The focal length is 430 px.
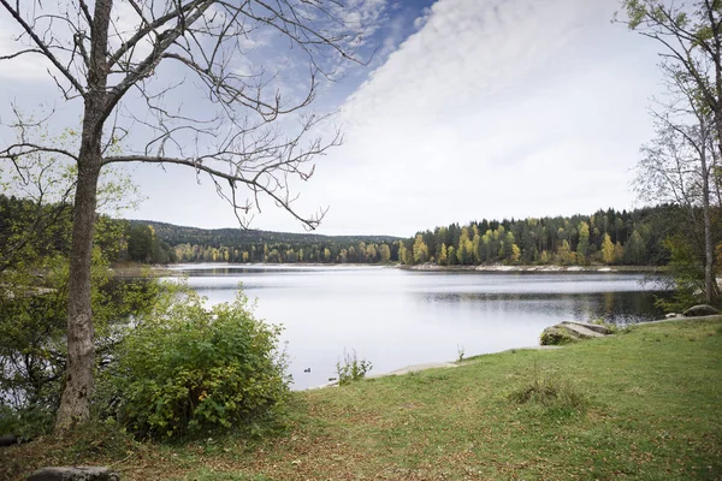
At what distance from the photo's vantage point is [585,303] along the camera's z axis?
38.8 meters

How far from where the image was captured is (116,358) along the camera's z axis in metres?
8.21

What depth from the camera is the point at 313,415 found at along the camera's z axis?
8266 millimetres

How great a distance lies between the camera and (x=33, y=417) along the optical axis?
6.81 metres

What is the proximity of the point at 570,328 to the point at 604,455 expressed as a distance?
1261cm

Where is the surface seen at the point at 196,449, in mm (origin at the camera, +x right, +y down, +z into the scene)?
(-2402, 3053, 6254)

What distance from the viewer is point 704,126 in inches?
780

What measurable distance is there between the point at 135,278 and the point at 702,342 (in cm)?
1804

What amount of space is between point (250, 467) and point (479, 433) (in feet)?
11.7

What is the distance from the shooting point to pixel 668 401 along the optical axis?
25.7 ft

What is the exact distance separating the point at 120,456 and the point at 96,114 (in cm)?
472

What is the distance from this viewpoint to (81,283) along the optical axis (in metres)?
6.08

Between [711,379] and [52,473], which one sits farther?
[711,379]

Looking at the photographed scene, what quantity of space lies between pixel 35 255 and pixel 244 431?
20.3 ft

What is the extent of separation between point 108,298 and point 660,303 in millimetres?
33556

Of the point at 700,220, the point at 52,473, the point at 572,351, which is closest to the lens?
the point at 52,473

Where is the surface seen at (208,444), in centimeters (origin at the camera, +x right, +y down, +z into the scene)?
(-228, 306, 641)

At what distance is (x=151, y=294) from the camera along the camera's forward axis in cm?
1097

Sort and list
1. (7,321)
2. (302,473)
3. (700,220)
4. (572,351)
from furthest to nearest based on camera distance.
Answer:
1. (700,220)
2. (572,351)
3. (7,321)
4. (302,473)

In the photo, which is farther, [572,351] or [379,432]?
[572,351]

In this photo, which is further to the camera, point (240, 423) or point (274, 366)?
point (274, 366)

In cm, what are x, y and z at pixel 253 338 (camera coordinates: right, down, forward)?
(-210, 191, 833)

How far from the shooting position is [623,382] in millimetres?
9125
